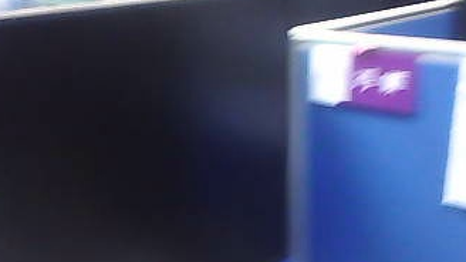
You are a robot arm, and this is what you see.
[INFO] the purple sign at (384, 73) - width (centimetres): 9
